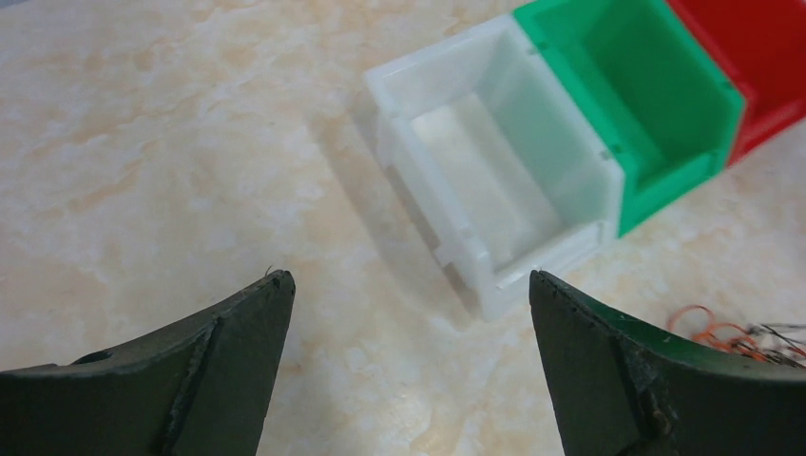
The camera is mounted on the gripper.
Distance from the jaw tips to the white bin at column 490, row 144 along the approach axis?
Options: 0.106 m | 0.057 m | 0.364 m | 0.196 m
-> 0.196 m
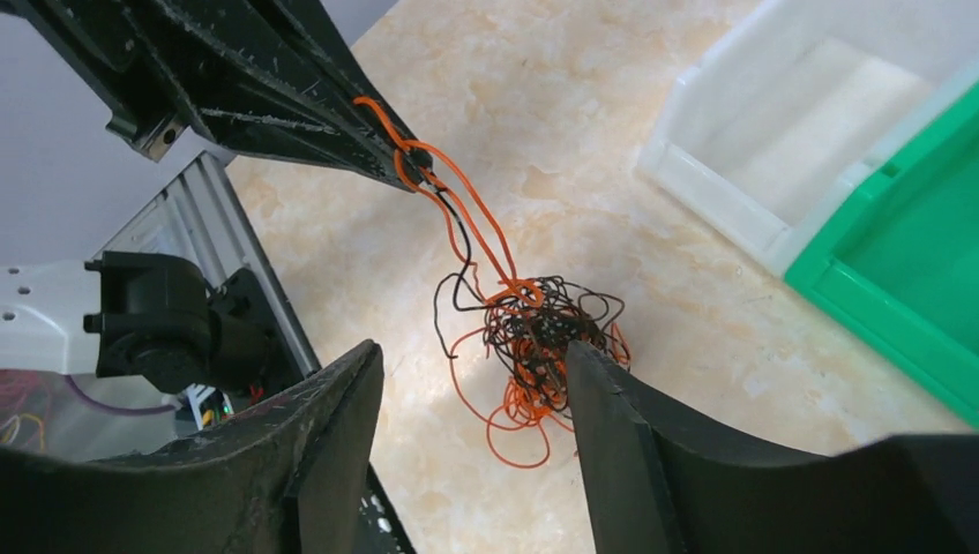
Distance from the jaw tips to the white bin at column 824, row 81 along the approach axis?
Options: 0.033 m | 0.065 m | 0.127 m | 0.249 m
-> 0.249 m
